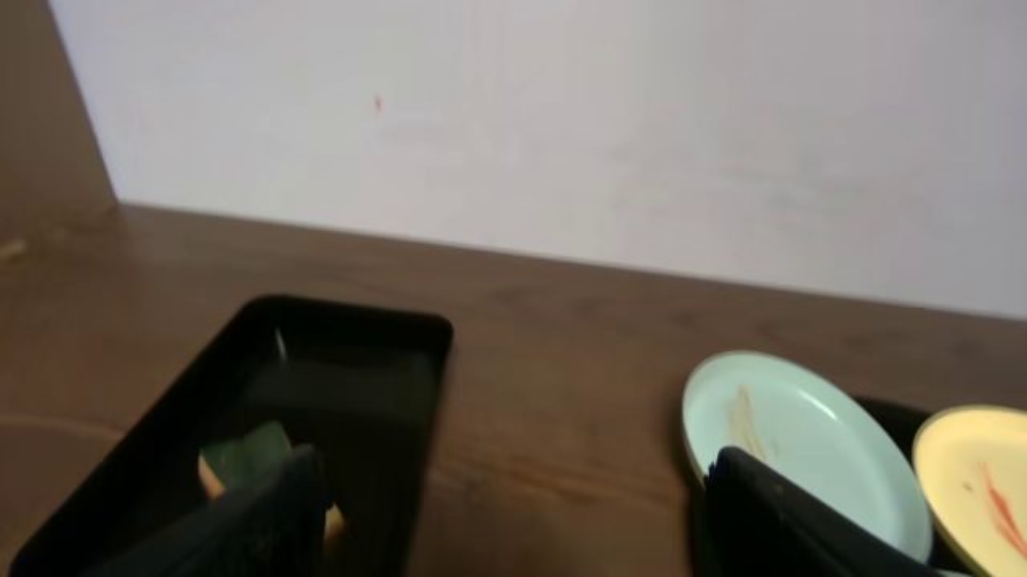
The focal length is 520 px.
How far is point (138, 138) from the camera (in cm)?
60.3
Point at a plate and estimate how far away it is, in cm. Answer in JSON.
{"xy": [761, 406], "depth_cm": 43.3}
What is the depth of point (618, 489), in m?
0.38
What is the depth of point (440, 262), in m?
0.62
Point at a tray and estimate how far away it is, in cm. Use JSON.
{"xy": [318, 366], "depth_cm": 45.2}
